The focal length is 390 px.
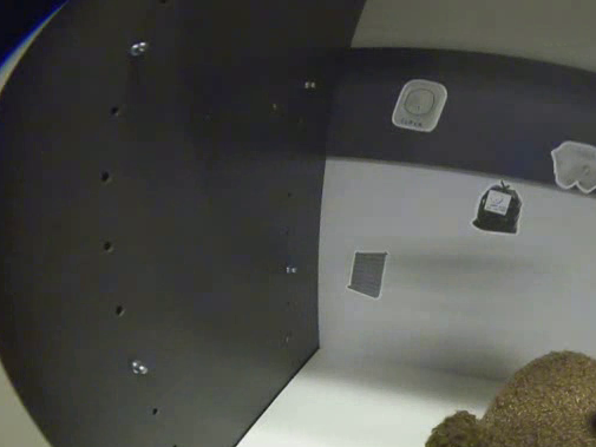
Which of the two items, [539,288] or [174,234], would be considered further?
[539,288]

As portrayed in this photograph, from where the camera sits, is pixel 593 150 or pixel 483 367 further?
pixel 483 367

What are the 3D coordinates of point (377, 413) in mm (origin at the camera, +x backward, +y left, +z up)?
(-254, -51, -165)

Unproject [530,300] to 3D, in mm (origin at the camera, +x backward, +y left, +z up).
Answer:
(-252, -183, -67)

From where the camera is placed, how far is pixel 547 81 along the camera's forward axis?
21.9 cm

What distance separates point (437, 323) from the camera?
298 millimetres

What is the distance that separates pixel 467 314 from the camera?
282mm

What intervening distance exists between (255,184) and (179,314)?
0.098 meters

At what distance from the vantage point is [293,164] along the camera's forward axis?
0.906ft

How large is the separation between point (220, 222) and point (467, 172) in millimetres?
179

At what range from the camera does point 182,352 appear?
0.188m

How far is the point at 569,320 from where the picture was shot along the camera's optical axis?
237 millimetres

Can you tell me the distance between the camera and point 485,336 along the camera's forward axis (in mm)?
278

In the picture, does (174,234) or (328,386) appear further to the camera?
(328,386)

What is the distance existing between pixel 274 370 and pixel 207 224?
150mm

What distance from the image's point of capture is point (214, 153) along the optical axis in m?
0.199

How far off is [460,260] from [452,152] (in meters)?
0.098

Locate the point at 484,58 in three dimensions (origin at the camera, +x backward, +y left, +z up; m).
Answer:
(-0.240, -0.118, 0.150)

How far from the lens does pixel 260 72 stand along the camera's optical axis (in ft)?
0.700

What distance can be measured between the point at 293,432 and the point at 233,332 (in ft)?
0.318

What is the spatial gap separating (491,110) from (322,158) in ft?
0.455
